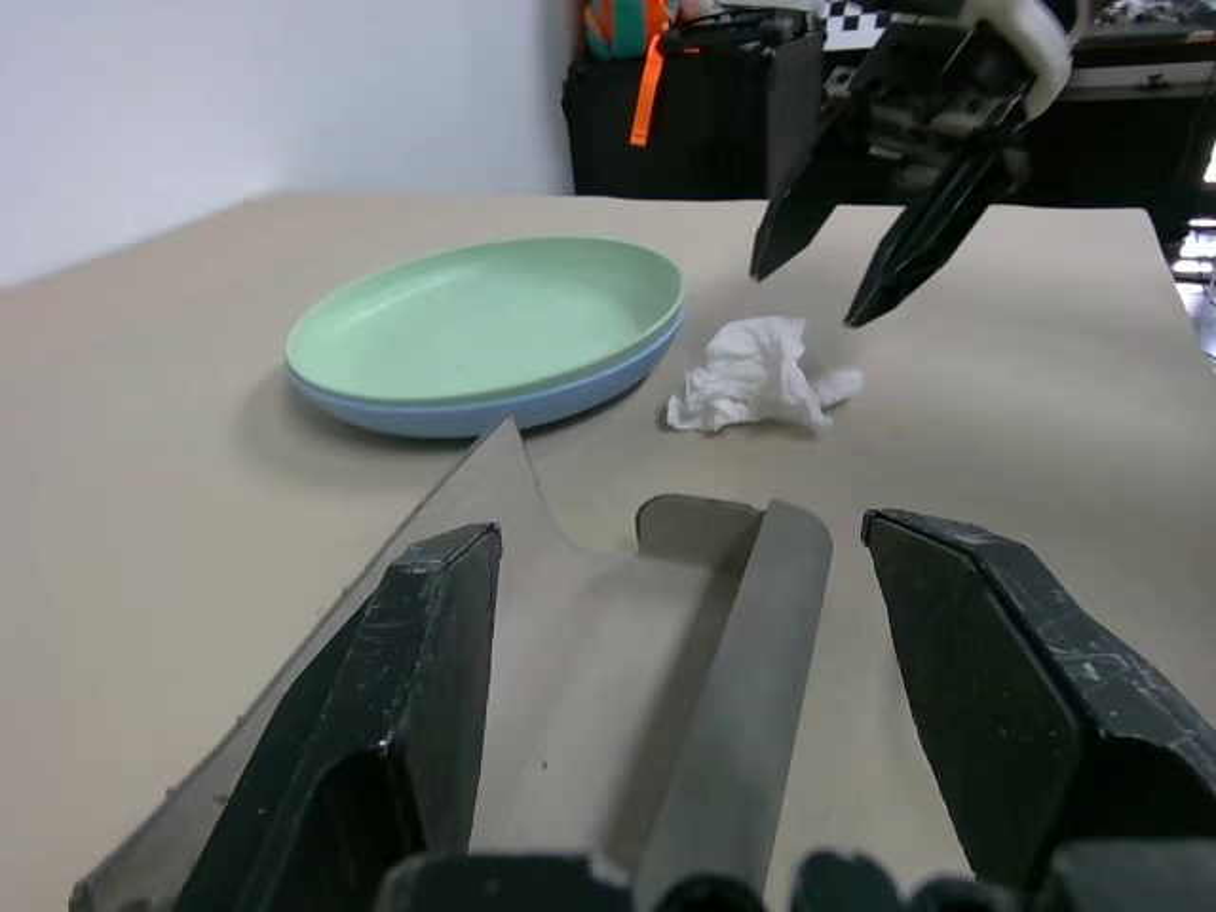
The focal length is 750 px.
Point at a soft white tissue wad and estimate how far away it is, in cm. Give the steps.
Position in the image: (749, 380)
Endpoints: (686, 373), (859, 373)
Apparent size = 859 - 686 = 173 px
Real size: about 7.2 cm
Depth = focal length * real size / apparent size = 750 * 7.2 / 173 = 31.2 cm
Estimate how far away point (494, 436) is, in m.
0.20
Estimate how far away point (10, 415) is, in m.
0.35
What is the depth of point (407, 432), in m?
0.29
